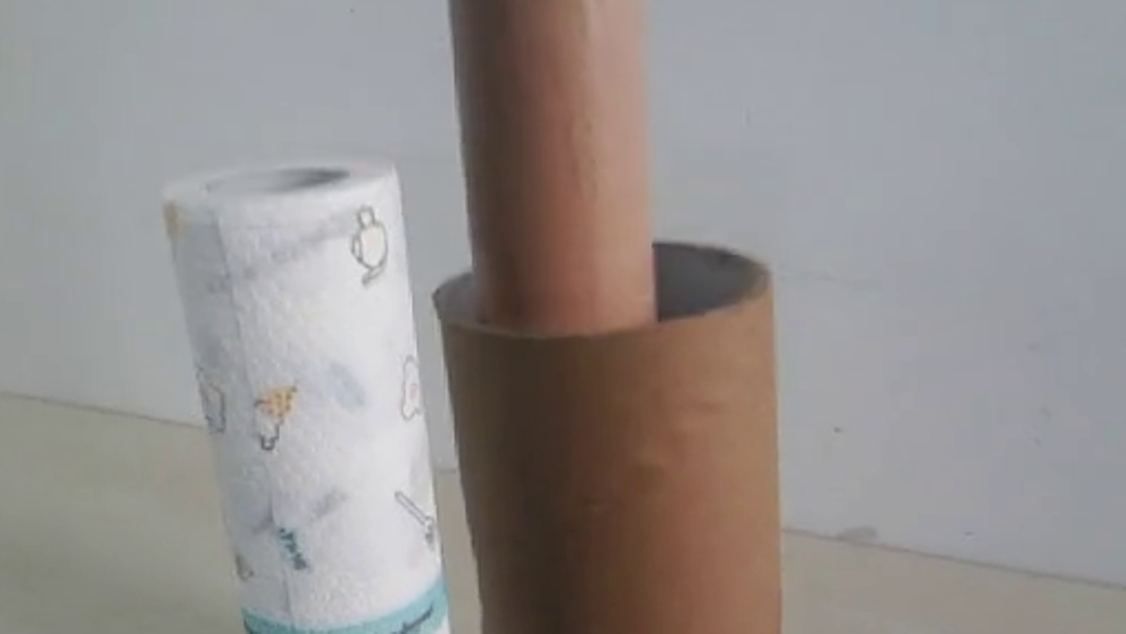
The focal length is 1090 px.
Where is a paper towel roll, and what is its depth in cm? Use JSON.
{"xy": [315, 464], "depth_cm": 39.2}
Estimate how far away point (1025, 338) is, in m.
0.509
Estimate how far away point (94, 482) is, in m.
0.753
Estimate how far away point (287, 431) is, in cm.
38.7
